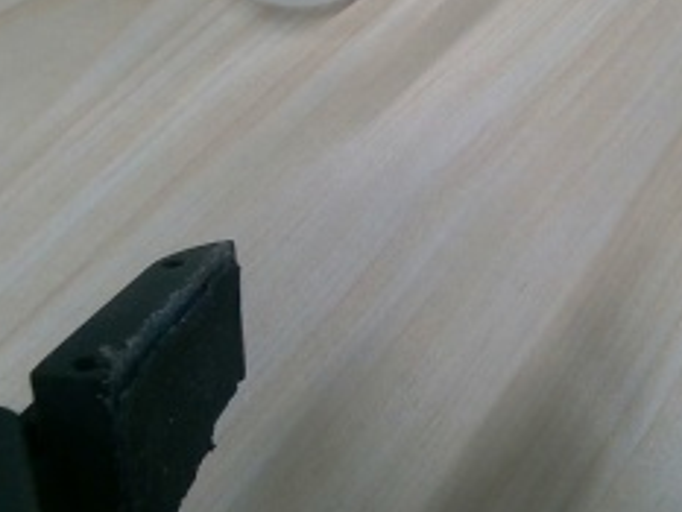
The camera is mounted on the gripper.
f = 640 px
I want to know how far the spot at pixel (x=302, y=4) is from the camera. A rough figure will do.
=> around 6 in
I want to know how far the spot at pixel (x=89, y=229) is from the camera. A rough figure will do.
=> around 6 in
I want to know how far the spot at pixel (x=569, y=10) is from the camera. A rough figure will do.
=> around 7 in
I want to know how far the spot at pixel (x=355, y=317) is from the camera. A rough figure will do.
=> around 5 in
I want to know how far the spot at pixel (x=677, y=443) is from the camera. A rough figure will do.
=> around 5 in
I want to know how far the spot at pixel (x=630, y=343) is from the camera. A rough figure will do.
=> around 5 in
